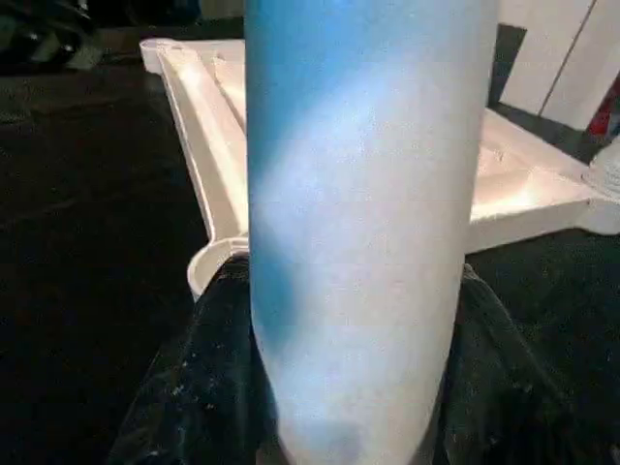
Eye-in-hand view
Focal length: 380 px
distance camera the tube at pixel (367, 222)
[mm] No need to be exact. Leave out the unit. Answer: 64
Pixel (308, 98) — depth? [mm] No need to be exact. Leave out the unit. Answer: 61
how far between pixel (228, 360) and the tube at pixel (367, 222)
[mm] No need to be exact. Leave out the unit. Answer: 35
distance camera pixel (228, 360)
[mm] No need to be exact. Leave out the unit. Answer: 68
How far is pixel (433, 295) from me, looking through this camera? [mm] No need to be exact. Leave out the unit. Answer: 72
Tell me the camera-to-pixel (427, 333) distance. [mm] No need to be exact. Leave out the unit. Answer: 74
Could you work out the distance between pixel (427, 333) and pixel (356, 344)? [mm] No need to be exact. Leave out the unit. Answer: 15
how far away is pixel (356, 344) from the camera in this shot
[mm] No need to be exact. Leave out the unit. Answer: 71
